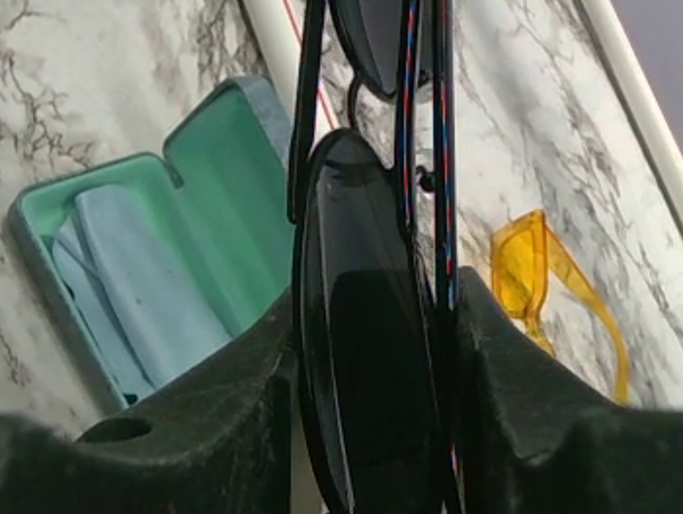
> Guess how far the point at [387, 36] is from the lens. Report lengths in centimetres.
13.6cm
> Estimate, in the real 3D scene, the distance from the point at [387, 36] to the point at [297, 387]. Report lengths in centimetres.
6.8cm
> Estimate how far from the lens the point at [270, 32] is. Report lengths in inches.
15.8in
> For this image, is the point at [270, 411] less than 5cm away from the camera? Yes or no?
No
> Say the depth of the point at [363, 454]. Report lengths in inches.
4.4in
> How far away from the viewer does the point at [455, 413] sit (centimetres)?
11.7cm
